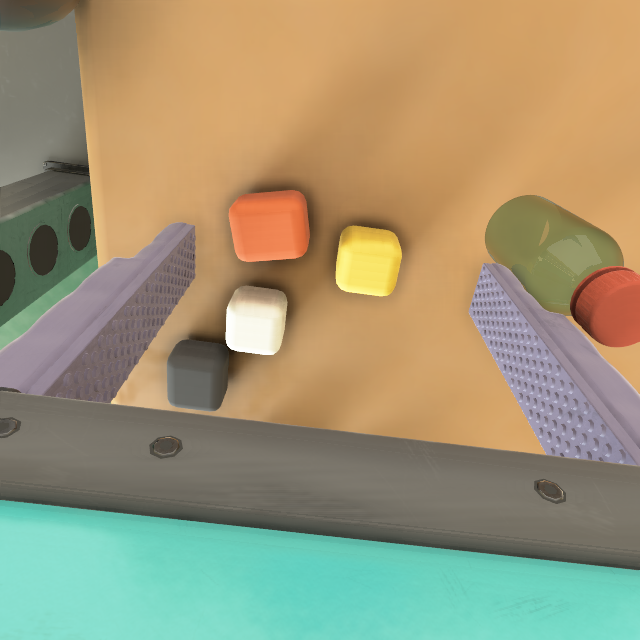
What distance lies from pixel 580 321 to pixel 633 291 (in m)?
0.02

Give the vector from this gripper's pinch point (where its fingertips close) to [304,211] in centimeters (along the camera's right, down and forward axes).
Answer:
(-1.4, -2.6, 0.6)

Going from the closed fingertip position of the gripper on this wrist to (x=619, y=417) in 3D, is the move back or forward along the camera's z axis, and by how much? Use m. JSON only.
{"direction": "back", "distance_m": 0.095}

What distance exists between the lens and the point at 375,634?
0.05m

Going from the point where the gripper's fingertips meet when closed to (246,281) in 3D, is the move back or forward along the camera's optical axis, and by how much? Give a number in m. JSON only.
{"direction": "forward", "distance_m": 0.044}

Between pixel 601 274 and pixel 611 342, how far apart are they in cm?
2.2

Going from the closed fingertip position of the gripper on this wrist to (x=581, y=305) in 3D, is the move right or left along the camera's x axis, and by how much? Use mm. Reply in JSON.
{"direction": "right", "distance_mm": 79}

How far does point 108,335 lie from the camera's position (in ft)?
0.41

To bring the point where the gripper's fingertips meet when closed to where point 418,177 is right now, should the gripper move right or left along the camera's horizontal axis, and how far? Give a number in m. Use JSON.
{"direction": "right", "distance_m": 0.038}

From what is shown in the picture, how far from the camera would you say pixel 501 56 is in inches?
7.86

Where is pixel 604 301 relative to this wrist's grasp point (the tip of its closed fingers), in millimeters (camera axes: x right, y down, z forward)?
(81, 16, -57)

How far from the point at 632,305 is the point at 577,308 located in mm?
16

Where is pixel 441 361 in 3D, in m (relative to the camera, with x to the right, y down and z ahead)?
(0.068, 0.023, 0.269)

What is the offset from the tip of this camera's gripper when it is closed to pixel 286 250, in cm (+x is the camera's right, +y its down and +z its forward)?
(-2.2, -1.0, 0.8)

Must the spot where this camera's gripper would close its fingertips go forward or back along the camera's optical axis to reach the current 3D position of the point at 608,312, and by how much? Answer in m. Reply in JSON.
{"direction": "back", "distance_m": 0.055}

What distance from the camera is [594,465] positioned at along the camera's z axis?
0.263 feet

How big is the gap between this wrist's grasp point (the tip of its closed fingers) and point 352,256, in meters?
0.01

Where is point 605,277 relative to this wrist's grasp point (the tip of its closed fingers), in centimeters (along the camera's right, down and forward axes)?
(8.4, 0.8, -5.3)

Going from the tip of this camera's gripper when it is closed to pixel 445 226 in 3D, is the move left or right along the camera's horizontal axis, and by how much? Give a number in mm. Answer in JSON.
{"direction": "right", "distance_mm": 54}

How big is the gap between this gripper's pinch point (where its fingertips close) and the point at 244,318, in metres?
0.05
